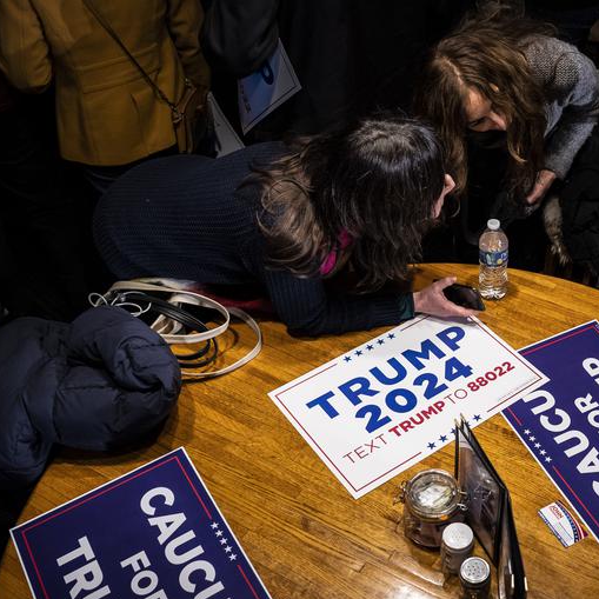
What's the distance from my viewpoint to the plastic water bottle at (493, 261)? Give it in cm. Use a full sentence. The depth of the plastic water bottle at (493, 261) is 199.7 cm.
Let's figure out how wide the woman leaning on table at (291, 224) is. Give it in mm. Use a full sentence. From the image, the width of the woman leaning on table at (291, 224) is estimated at 368 mm.
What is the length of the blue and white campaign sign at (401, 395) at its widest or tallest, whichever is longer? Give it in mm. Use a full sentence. In real life, the blue and white campaign sign at (401, 395) is about 436 mm long.
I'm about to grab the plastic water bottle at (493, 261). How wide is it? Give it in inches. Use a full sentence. The plastic water bottle at (493, 261) has a width of 2.3 in.
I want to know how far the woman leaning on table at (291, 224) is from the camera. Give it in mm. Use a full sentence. The z-distance from the camera to the woman leaning on table at (291, 224) is 1843 mm.
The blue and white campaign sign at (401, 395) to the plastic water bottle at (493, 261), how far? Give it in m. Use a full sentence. A string stretched from the blue and white campaign sign at (401, 395) to the plastic water bottle at (493, 261) would measure 0.359 m.
